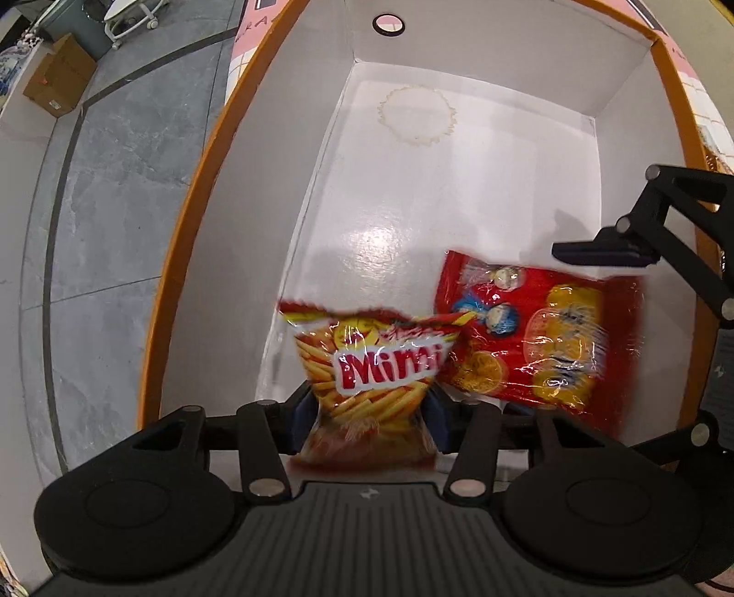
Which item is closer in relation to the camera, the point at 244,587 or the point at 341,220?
the point at 244,587

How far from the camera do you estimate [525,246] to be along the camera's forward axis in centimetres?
21.0

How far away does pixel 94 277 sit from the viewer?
2.227 feet

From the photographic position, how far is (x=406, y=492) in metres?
0.06

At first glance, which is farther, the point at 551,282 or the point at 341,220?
the point at 341,220

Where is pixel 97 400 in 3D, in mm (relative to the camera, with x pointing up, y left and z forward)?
(-235, 697, 650)

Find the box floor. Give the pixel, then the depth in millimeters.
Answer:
[458,183], 217 millimeters

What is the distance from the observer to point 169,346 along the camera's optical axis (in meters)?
0.12

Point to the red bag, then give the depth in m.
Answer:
[542,340], 0.167 m

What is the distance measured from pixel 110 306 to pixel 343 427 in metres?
0.83

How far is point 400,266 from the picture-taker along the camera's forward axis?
0.22 meters

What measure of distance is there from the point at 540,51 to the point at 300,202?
0.20 m

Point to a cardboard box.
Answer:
(60, 77)

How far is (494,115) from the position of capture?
0.22 metres

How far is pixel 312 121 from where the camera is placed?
0.20 metres

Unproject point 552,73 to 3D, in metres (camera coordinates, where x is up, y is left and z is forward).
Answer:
(0.171, -0.133, 0.180)

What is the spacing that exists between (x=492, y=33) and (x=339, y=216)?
0.17 meters

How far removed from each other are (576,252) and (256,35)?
13.41 inches

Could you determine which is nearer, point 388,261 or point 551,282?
point 551,282

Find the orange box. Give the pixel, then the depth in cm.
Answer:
(183, 220), 11.2 cm

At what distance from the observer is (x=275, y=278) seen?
207 millimetres
